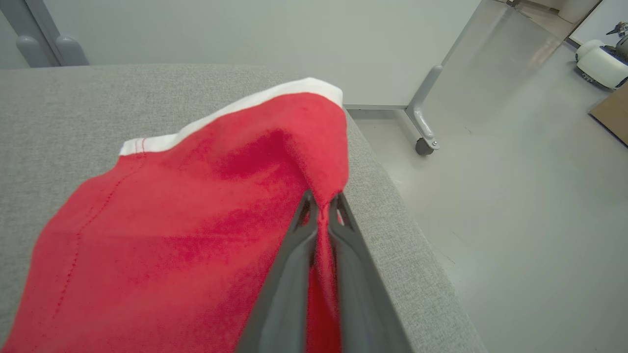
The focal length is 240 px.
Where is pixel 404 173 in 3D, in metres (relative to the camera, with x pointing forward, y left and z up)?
(0.839, -0.321, 0.008)

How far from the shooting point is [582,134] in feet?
4.58

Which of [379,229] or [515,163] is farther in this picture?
[515,163]

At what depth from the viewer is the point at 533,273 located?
775 millimetres

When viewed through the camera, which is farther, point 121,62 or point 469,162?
point 469,162

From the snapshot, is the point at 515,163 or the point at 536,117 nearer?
the point at 515,163

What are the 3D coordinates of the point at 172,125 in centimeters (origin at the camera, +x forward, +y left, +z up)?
(22.0, 12.7, 4.6)

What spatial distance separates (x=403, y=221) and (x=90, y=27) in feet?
2.21

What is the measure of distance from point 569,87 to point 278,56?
2478 millimetres

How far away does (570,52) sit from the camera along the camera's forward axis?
2.45 m

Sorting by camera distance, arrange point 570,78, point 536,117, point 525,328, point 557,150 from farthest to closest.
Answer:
point 570,78, point 536,117, point 557,150, point 525,328

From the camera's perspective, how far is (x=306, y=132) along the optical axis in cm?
11.2

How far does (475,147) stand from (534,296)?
0.64 metres

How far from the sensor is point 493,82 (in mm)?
1567

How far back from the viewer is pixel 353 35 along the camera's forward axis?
0.63 m

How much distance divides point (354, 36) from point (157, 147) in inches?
24.50

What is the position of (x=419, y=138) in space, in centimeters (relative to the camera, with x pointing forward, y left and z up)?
(104.4, -46.6, 16.3)

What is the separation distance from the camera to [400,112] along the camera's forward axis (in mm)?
1127

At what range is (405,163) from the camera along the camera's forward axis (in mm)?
886

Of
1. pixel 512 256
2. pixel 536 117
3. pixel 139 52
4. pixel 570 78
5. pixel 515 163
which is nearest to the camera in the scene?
pixel 139 52

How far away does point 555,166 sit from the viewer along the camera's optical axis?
1142 mm

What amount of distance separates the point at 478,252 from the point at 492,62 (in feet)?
5.63

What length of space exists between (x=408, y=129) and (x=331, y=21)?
62.9 cm
